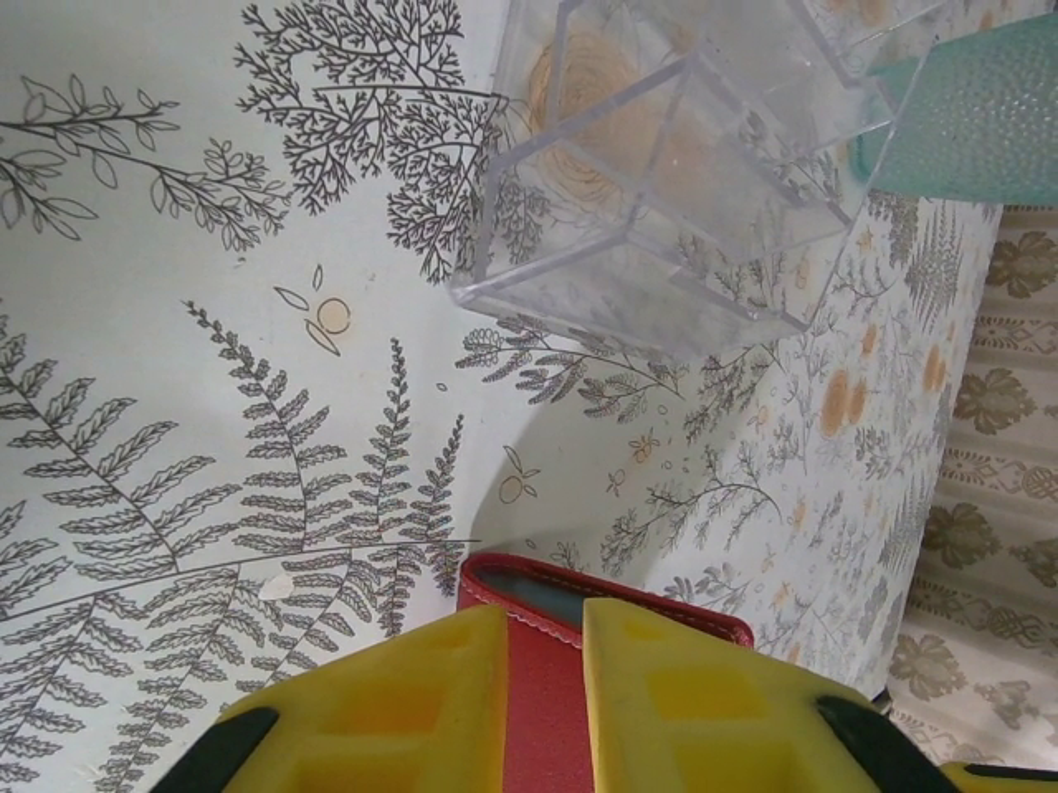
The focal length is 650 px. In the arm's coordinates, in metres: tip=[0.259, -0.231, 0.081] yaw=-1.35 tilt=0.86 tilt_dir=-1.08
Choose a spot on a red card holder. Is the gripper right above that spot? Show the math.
Red card holder: at (549, 750)
Going straight down, the gripper lands at: (313, 511)
Offset right in the image ≈ 0.027 m
Offset up in the image ≈ -0.055 m
Image right, in the arm's axes = (cos(yaw), sin(yaw)) = (cos(-1.35), sin(-1.35)) = (0.219, -0.976)
Image up, in the arm's axes = (-sin(yaw), cos(yaw)) = (0.976, 0.219)
Move = offset right * image right + offset up * image up = 0.027 * (0.219, -0.976) + (-0.055) * (0.976, 0.219) = (-0.048, -0.038) m
Goal = tip + move = (0.259, -0.231) + (-0.048, -0.038) = (0.211, -0.269) m
Length of the move = sqrt((-0.048)^2 + (-0.038)^2) = 0.061 m
Lined up (within 0.02 m)? 0.061 >= 0.02, so no
